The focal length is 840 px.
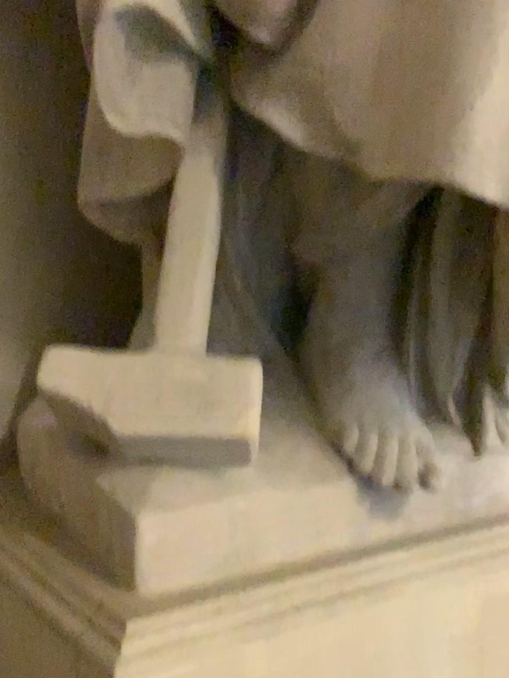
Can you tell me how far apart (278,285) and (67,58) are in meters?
0.91

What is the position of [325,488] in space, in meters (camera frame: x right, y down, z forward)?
(0.12, 0.25, 1.41)

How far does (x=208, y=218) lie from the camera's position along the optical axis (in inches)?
57.0

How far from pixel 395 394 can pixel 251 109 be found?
0.56 m

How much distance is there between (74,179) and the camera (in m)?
2.14

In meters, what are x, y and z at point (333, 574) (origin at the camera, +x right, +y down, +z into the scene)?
(0.13, 0.38, 1.35)

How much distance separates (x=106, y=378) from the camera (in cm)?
127

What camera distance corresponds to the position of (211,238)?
1.45 metres

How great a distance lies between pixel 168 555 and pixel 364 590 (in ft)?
1.12

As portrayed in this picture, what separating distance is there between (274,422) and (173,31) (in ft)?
2.24

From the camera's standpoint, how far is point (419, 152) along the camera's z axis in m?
1.12

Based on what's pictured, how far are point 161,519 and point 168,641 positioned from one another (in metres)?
0.17

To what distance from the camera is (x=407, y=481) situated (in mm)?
1410

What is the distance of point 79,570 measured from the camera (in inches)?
53.4

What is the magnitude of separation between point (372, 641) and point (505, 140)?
81cm

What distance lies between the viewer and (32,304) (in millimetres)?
2087

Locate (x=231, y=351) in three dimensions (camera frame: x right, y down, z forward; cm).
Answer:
(-4, 2, 162)

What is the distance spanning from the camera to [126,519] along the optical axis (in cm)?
124
